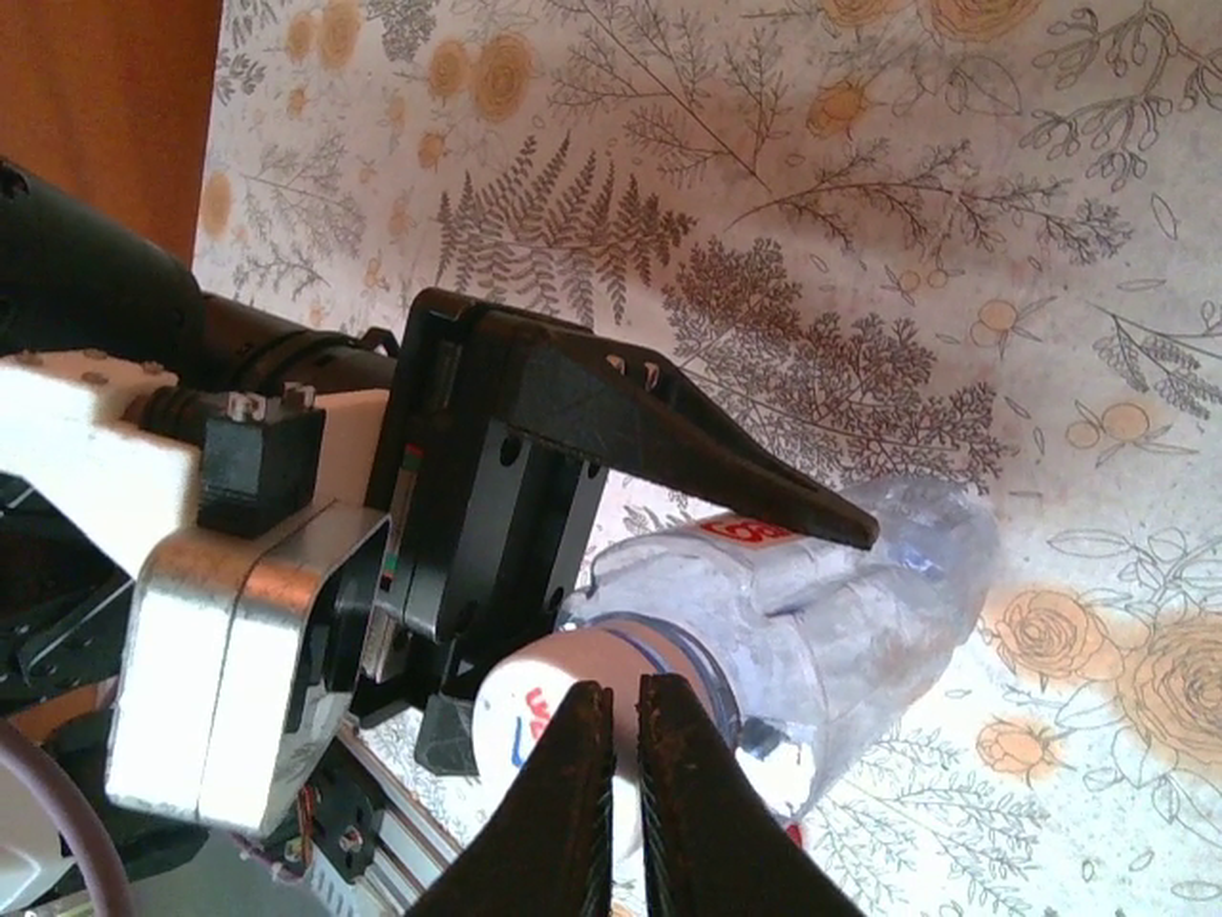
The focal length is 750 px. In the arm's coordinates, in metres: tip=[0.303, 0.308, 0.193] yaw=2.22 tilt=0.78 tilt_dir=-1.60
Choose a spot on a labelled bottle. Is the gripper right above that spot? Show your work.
Labelled bottle: at (808, 640)
Spot straight below the gripper: (734, 664)
Error right in the picture ≈ 0.005 m
Error up in the picture ≈ 0.001 m
Picture right, in the arm's axes = (cos(yaw), sin(yaw)) = (cos(2.22), sin(2.22)) = (-0.605, 0.797)
Picture up, in the arm's axes = (-sin(yaw), cos(yaw)) = (-0.797, -0.605)
Move = error right × picture right + error up × picture up = 0.005 × (-0.605, 0.797) + 0.001 × (-0.797, -0.605) = (-0.004, 0.003) m
New position = tip + move = (0.303, 0.308) + (-0.004, 0.003) = (0.299, 0.311) m
Distance to move = √((-0.004)² + 0.003²) = 0.005 m
Lined up (within 0.02 m)? 0.005 < 0.02, so yes
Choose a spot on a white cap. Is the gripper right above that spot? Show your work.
White cap: at (617, 650)
Spot straight below the gripper: (734, 664)
Error right in the picture ≈ -0.007 m
Error up in the picture ≈ 0.006 m
Picture right, in the arm's axes = (cos(yaw), sin(yaw)) = (cos(2.22), sin(2.22)) = (-0.605, 0.797)
Picture up, in the arm's axes = (-sin(yaw), cos(yaw)) = (-0.797, -0.605)
Move = error right × picture right + error up × picture up = -0.007 × (-0.605, 0.797) + 0.006 × (-0.797, -0.605) = (-0.001, -0.009) m
New position = tip + move = (0.303, 0.308) + (-0.001, -0.009) = (0.302, 0.299) m
Distance to move = √((-0.001)² + (-0.009)²) = 0.009 m
Lined up (within 0.02 m)? 0.009 < 0.02, so yes
